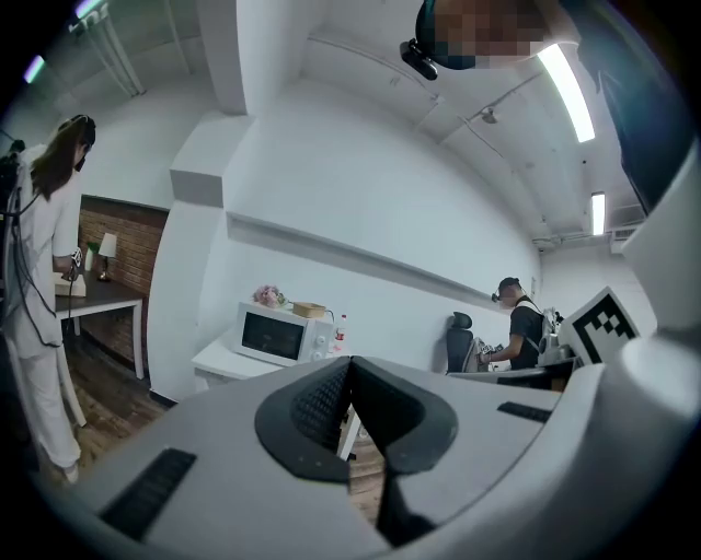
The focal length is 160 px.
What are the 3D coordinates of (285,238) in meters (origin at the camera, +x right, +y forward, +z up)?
(-0.448, 1.131, 0.278)

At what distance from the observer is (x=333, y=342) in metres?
1.146

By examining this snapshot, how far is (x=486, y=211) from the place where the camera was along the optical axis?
66.22 inches

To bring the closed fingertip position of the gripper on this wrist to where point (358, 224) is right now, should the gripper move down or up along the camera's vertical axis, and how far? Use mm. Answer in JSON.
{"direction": "up", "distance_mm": 428}

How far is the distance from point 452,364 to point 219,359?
1784 mm

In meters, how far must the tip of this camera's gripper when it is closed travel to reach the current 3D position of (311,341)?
0.622

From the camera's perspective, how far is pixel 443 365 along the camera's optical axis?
5.178 feet

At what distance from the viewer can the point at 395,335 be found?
4.535 ft

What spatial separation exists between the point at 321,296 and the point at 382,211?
79.7 centimetres

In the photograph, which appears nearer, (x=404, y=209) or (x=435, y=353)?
(x=404, y=209)

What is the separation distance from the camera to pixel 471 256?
1521mm

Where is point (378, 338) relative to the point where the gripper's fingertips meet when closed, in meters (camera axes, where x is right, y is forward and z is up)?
(0.253, 1.220, -0.465)

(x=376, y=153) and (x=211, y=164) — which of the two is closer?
(x=211, y=164)

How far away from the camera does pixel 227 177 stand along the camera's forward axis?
74.5 centimetres

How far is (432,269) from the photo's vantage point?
133.5 centimetres

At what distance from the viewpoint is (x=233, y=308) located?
101.0cm

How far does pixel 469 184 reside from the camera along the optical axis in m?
1.586

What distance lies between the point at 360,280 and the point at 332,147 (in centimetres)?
108.6

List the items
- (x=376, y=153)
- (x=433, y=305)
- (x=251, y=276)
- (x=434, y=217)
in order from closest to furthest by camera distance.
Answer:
(x=251, y=276) → (x=376, y=153) → (x=434, y=217) → (x=433, y=305)

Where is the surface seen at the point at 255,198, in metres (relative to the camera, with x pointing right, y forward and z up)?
(-0.592, 0.926, 0.511)

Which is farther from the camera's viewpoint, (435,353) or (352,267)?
(435,353)

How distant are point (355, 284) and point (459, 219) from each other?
4.298 ft

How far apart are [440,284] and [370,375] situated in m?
1.757

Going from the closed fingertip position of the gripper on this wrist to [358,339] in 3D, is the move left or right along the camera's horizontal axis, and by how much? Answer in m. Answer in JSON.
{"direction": "right", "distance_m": 0.082}

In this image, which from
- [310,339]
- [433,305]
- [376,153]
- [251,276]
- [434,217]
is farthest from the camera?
[433,305]

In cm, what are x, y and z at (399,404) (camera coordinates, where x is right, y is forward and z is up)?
(2.4, 6.5, -6.0)

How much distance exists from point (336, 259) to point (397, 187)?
2.588 feet
